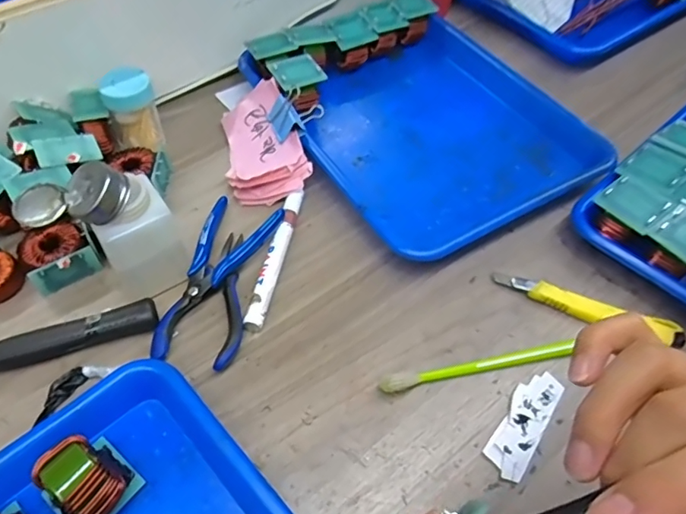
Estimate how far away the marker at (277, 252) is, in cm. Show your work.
Opposite edges: (299, 189), (250, 332)
Actual size across the line of sight ≈ 12.4 cm
Size in pixels = √((299 − 250)² + (332 − 189)²) = 151 px
Focal length ≈ 510 px
Distance = focal length × actual size / size in pixels = 510 × 12.4 / 151 = 41.9 cm
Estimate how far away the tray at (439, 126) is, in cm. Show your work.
Opposite edges: (302, 135), (615, 159)
Actual size across the line of sight ≈ 30.9 cm
Size in pixels = √((615 − 302)² + (159 − 135)²) = 314 px
Distance = focal length × actual size / size in pixels = 510 × 30.9 / 314 = 50.2 cm
